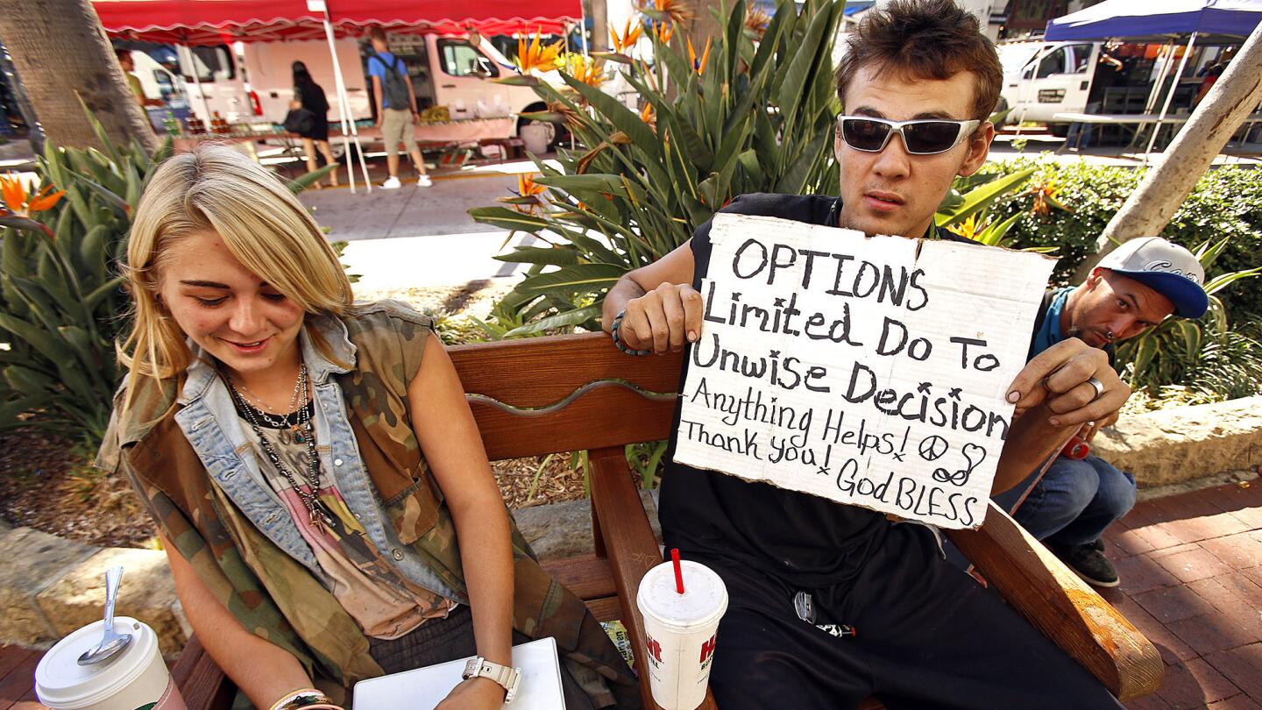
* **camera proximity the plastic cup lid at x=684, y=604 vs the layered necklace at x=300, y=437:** plastic cup lid
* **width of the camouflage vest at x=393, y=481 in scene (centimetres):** 42
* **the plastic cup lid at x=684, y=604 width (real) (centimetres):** 8
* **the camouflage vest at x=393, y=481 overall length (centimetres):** 68
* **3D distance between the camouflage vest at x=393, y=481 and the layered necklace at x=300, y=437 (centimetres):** 12
